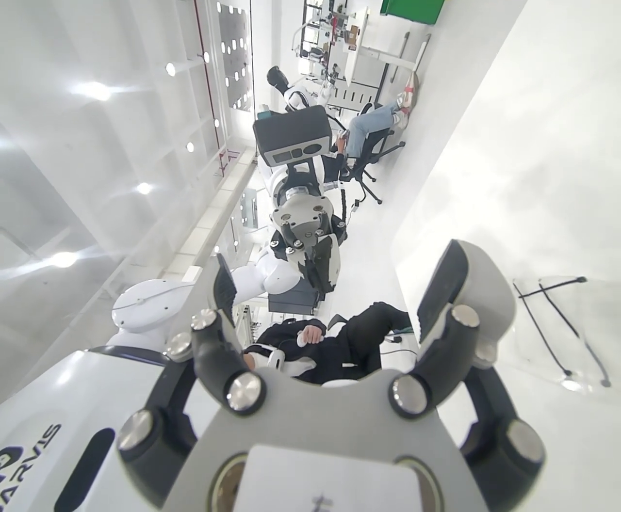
Depth estimate for the spot at pixel <575, 82>, please. Round it. Spell it out.
=> Twenty-three centimetres.
Depth estimate for the spot at pixel <457, 74>, please. Round it. Spell it out.
=> One hundred fifty centimetres.
Depth estimate for the spot at pixel <237, 54>, please. Round it. Spell it out.
=> Five hundred thirty-seven centimetres.
Depth estimate for the spot at pixel <194, 316>, please. Round it. Spell it out.
=> Eight centimetres.
Depth estimate for the spot at pixel <285, 46>, please. Round it. Spell it out.
=> Five hundred thirty-six centimetres.
Depth estimate for the spot at pixel <188, 344>, please. Round it. Spell it out.
=> Seven centimetres.
How much distance separates the camera from the spot at pixel <488, 417>? Round it. Spell it out.
=> Six centimetres.
Between the spot at pixel <188, 344> and the spot at pixel <194, 316>, how far is it? Round it. Spell it out.
=> One centimetre.
